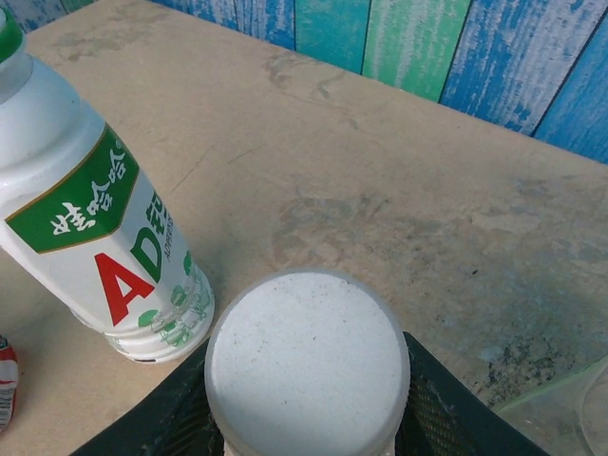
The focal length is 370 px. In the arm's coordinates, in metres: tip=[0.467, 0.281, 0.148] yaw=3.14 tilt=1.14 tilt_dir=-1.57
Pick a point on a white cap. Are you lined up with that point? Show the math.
White cap: at (306, 365)
Spot straight below the gripper: (309, 352)
Offset right in the image: about 0.000 m
Offset up in the image: about -0.010 m
Image right, in the arm's axes = (cos(yaw), sin(yaw)) = (cos(3.14), sin(3.14)) = (-1.000, 0.002)
Image up, in the arm's axes = (-sin(yaw), cos(yaw)) = (-0.002, -1.000)
Move = offset right * image right + offset up * image up = 0.000 * (-1.000, 0.002) + (-0.010) * (-0.002, -1.000) = (0.000, 0.010) m
Target = tip + move = (0.467, 0.281) + (0.000, 0.010) = (0.467, 0.291) m
Distance to move = sqrt(0.000^2 + 0.010^2) = 0.010 m
Lined up (within 0.02 m)? 0.010 < 0.02, so yes
